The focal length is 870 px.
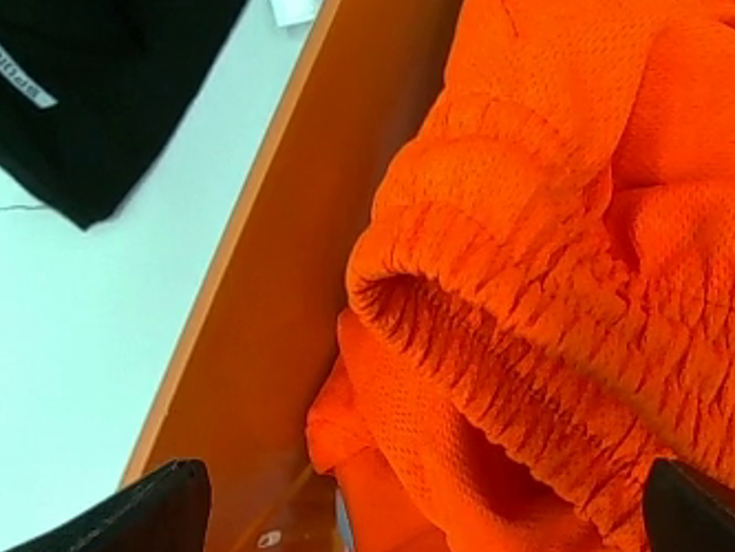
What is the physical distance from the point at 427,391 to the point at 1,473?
0.960 ft

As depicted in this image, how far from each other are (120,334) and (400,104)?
0.213 meters

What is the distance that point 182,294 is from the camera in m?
0.417

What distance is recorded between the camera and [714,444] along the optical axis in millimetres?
149

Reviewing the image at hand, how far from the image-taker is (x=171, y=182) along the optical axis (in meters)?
0.429

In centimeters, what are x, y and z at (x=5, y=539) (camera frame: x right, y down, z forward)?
(-17.5, 12.8, 41.9)

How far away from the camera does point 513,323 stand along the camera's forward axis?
0.144m

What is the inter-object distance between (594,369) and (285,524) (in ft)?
0.594

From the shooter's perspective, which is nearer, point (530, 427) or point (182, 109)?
point (530, 427)

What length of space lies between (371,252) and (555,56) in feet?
0.183

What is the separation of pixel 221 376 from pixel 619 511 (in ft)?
0.362

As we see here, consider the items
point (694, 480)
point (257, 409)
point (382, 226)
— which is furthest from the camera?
point (257, 409)

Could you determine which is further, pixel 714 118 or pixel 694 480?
pixel 714 118

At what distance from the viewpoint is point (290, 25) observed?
1.380 ft

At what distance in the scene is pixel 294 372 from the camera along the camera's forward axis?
10.63 inches

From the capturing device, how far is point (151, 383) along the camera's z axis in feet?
1.354

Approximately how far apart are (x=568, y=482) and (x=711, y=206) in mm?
67

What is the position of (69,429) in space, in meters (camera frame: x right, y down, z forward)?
(-0.143, 0.074, 0.421)

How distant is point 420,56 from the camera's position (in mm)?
273

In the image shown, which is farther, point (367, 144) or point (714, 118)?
point (367, 144)

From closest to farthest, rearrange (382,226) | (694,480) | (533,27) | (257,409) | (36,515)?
(694,480) → (382,226) → (533,27) → (257,409) → (36,515)

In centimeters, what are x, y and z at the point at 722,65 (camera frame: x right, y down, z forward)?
(7.3, -4.3, 17.7)

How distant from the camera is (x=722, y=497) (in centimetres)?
11.7
